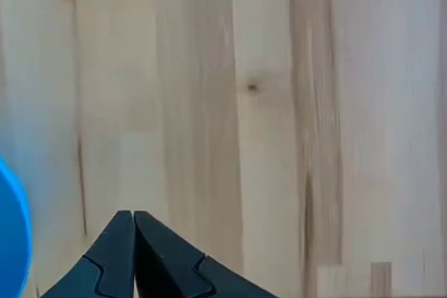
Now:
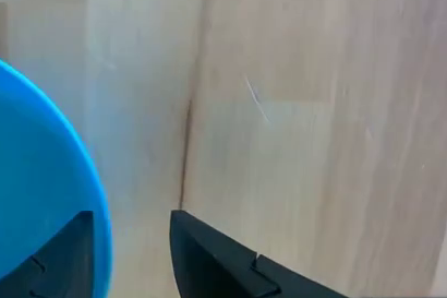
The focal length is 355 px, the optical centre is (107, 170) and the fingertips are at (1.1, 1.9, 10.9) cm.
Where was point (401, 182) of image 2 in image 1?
[209, 174]
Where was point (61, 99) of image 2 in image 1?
out of view
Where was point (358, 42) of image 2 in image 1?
[168, 94]
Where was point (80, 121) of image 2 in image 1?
[12, 159]
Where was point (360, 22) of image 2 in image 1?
[167, 82]
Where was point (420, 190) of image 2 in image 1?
[220, 178]
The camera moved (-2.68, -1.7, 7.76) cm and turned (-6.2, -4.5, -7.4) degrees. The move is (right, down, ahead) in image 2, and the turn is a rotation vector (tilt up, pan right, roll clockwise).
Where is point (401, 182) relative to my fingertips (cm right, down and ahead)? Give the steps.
Same point in image 1: (209, 174)
Lens distortion: small
With the camera's turn undone = (209, 174) rotated by (6.2, 4.5, 7.4) degrees = (241, 151)
Shift in x = 241 - 401 = -160 px
Pixels from centre = 241 - 107 = 134 px
Depth = (focal length · move right - pixels from centre · move ahead) / shift = (355 · (-2.68) - 134 · 7.76) / (-160) = (-951.4 - 1039.84) / (-160) = -1991.24 / (-160) = 12.4 cm
Right of the camera = (x - centre x) · depth / focal length = (401 - 107) · 12.4 / 355 = 10.3 cm
Down from the camera = (y - centre y) · depth / focal length = (182 - 170) · 12.4 / 355 = 0.4 cm
Offset = (right, down, depth) - fingertips = (10.3, 0.4, 12.4) - (1.1, 1.9, 10.9) = (9.2, -1.5, 1.5) cm
If I closed now, would that point be between the fingertips? no
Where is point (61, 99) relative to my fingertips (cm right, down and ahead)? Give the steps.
Same point in image 1: out of view, so can't triangulate
Estimated depth ≈ 13.6 cm
Right of the camera = (x - centre x) · depth / focal length = (61 - 107) · 13.6 / 355 = -1.8 cm
Down from the camera = (y - centre y) · depth / focal length = (99 - 170) · 13.6 / 355 = -2.7 cm
Offset = (right, down, depth) - fingertips = (-1.8, -2.7, 13.6) - (1.1, 1.9, 10.9) = (-2.9, -4.6, 2.7) cm
If I closed now, would that point be between the fingertips? no
